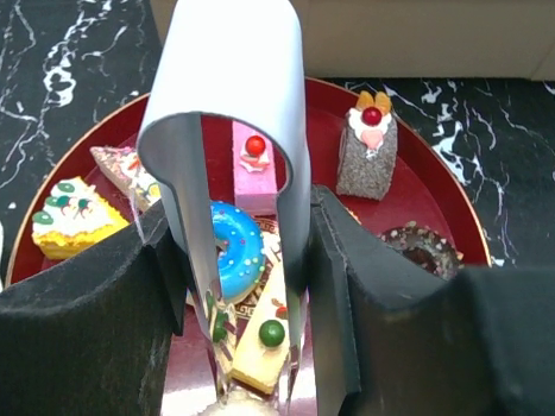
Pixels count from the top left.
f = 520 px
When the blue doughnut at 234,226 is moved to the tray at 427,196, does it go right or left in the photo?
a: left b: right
b
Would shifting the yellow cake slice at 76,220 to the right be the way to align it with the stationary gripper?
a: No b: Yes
b
